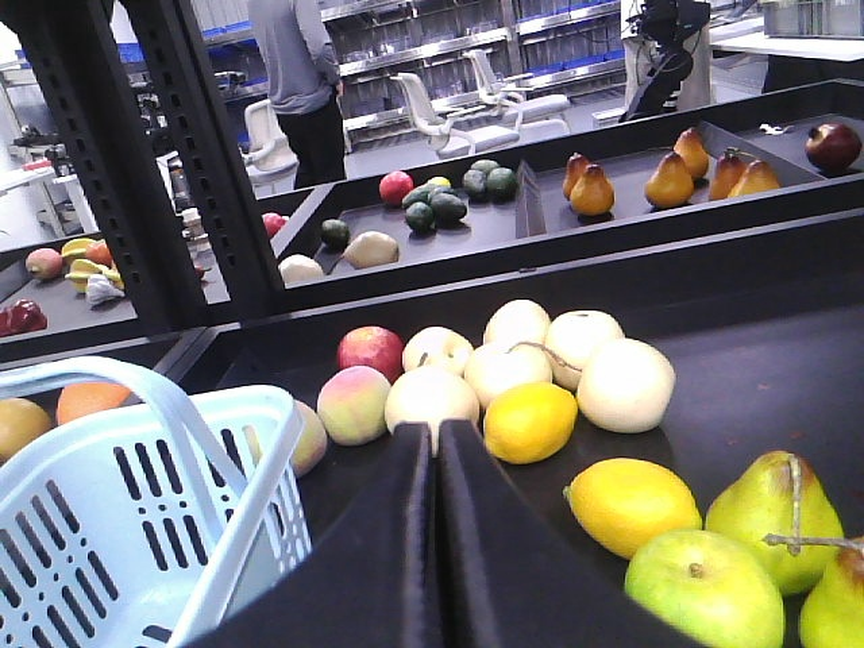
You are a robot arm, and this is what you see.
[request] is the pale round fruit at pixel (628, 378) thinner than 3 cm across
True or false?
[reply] false
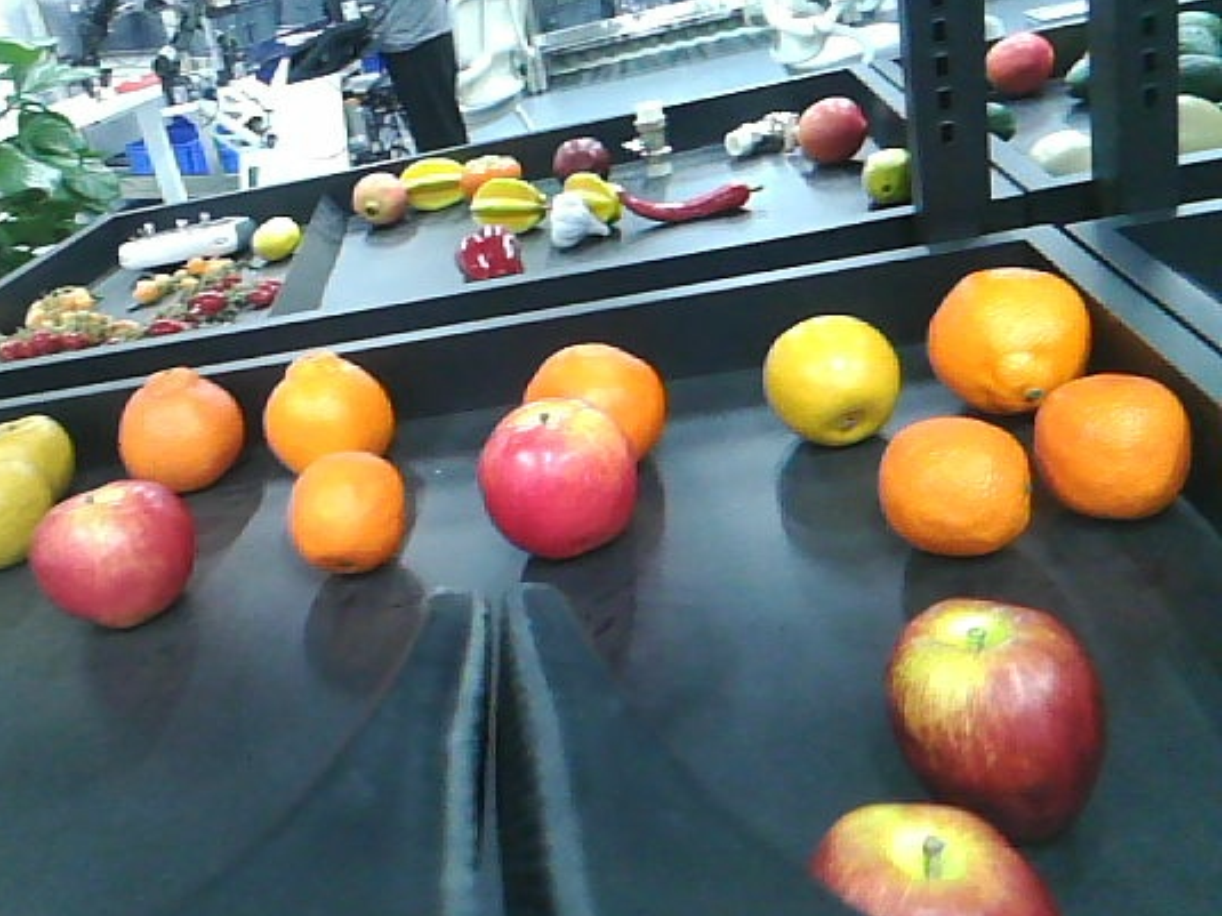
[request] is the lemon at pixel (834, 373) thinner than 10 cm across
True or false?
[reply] true
